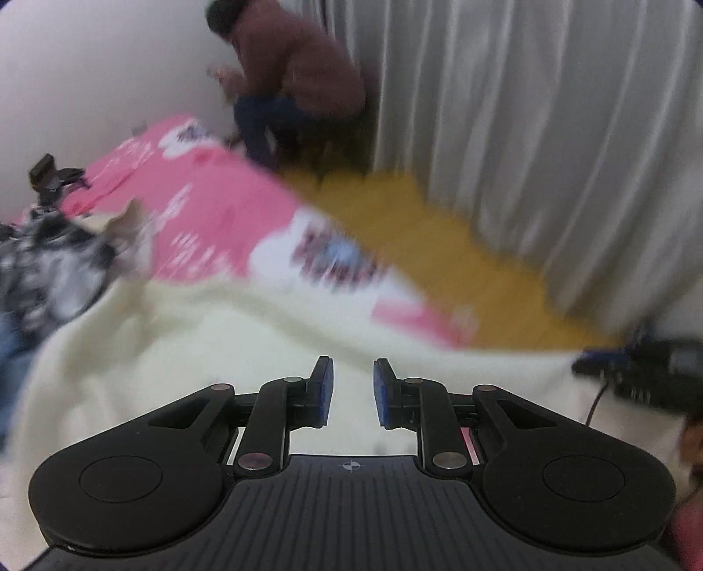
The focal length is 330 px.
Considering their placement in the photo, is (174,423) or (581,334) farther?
(581,334)

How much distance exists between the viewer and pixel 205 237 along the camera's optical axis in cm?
46.8

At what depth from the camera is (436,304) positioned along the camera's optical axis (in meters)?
1.033

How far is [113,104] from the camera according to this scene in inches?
40.89

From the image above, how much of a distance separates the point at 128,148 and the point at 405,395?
3.467 ft

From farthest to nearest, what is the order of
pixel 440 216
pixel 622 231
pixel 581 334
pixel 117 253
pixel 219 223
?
pixel 440 216, pixel 581 334, pixel 622 231, pixel 219 223, pixel 117 253

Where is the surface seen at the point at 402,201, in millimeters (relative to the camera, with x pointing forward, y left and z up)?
(1368, -195, 393)

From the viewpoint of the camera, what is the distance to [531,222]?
99.7 centimetres

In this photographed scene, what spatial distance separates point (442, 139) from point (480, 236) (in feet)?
1.313

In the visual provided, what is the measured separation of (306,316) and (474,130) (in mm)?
976

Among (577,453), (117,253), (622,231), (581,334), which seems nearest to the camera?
(577,453)

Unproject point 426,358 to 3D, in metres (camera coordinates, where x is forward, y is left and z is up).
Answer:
(0.327, -0.071, -0.067)

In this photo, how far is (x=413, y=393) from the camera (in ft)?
0.320

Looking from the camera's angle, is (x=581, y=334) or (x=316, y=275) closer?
(x=316, y=275)

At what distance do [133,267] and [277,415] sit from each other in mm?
437

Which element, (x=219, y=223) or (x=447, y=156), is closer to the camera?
(x=219, y=223)

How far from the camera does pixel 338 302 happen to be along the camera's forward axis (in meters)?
0.372

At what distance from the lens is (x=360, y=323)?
35.1cm

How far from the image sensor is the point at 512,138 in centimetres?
88.7

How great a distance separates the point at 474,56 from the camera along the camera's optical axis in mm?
807

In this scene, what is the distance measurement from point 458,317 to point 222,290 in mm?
788

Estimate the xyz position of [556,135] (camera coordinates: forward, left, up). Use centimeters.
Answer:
(75.7, -58.5, 46.3)

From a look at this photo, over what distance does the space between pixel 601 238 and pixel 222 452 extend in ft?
3.496
